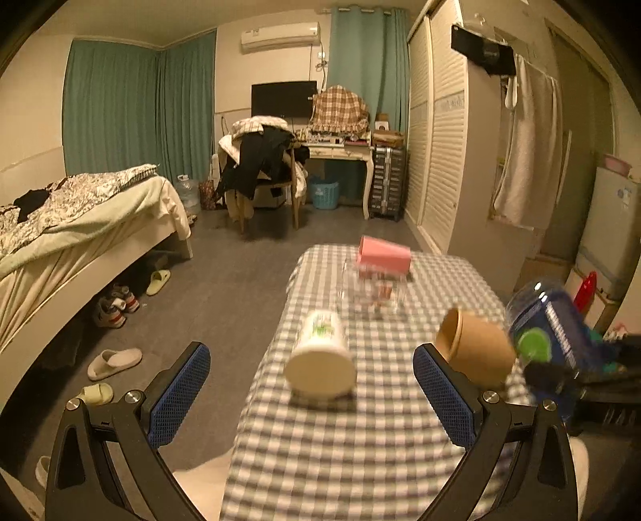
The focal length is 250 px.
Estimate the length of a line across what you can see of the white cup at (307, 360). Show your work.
Real span: about 6.5 cm
Opposite edges: (283, 369), (347, 347)
Apparent span = sqrt((347 - 283)^2 + (369 - 347)^2) = 68 px
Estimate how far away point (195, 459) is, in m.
0.530
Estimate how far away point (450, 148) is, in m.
1.217
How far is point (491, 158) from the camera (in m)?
0.913
